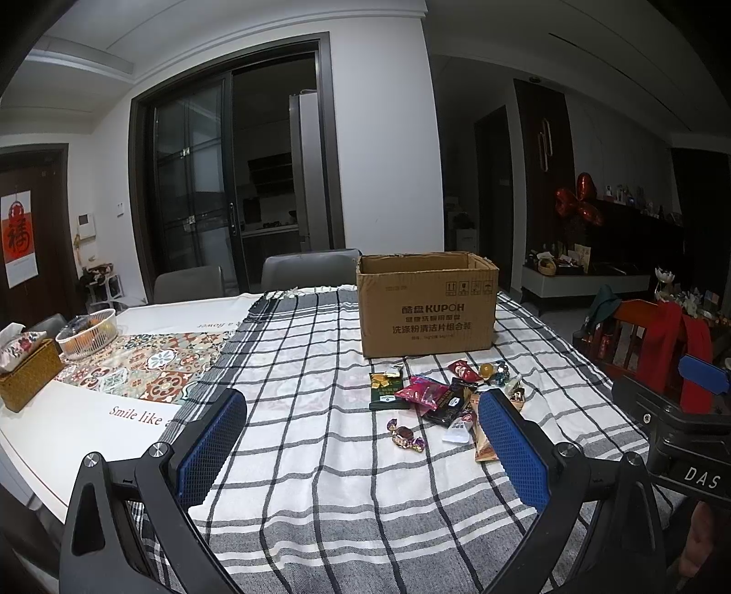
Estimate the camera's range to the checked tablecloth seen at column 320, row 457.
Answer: About 11.0 inches.
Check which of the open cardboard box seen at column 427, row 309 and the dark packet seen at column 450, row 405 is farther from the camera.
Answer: The farther one is the open cardboard box.
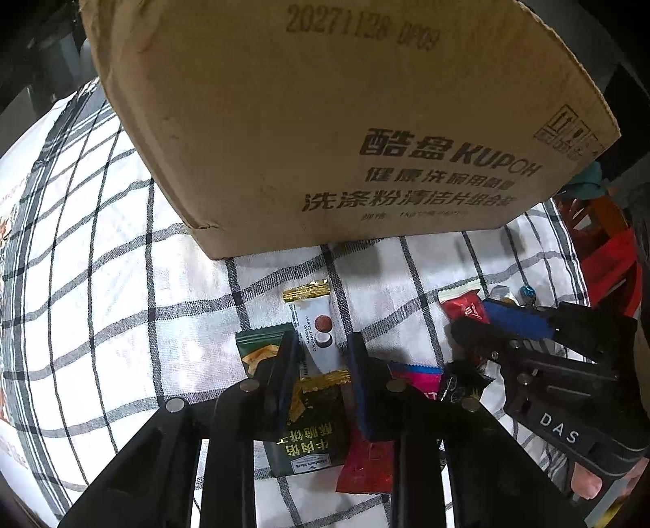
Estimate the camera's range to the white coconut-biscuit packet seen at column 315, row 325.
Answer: About 5.0 inches.
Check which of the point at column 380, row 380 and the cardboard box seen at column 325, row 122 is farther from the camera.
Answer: The farther one is the point at column 380, row 380.
